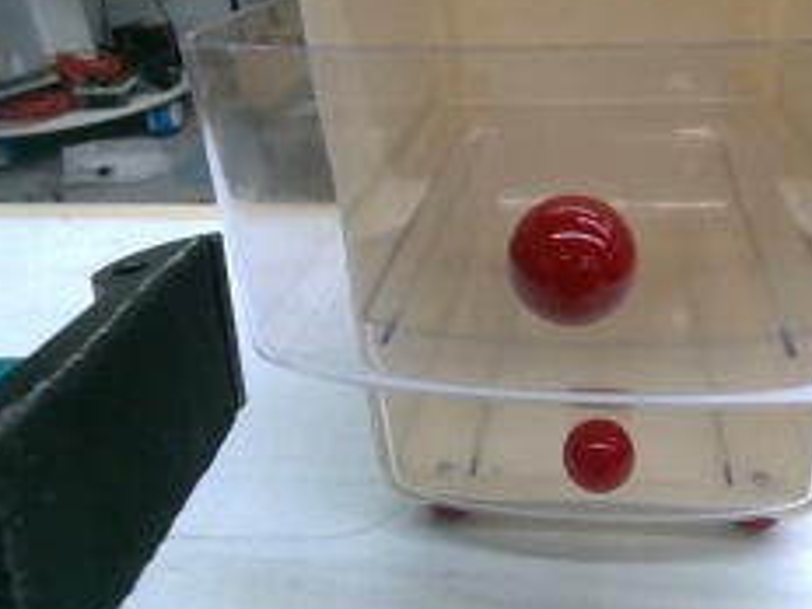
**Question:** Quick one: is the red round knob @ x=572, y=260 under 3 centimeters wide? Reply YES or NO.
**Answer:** YES

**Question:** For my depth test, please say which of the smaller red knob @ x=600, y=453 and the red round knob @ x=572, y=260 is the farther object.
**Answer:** The smaller red knob sits farther back.

